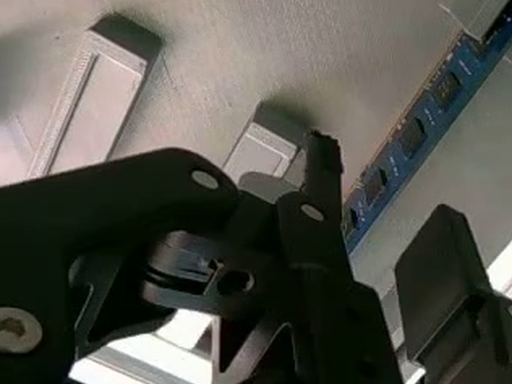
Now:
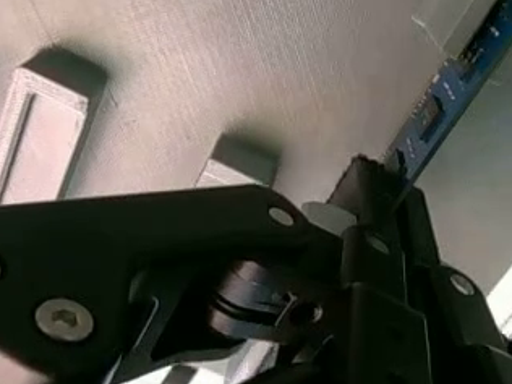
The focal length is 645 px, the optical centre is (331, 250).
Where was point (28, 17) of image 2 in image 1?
out of view
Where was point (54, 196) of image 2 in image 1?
[107, 152]
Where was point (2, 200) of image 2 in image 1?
[59, 153]
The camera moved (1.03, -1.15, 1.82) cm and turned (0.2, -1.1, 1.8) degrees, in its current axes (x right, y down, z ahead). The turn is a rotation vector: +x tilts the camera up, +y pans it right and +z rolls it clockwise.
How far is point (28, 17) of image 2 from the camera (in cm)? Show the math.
In image 1: out of view, so can't triangulate
Depth ≈ 14.8 cm
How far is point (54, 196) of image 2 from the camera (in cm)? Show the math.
In image 1: (107, 152)
Lens distortion: small
Without the rotation = (107, 152) rotated by (-0.2, 1.1, -1.8) degrees = (118, 162)
Parallax in x = 118 − 54 = 64 px
Pixels from centre = 118 − 331 = -213 px
Depth = (focal length × move right − pixels from centre × move ahead) / parallax = (645 × 1.03 − (-213) × 1.82) / 64 = (664.35 − (-387.66)) / 64 = 1052.01 / 64 = 16.4 cm
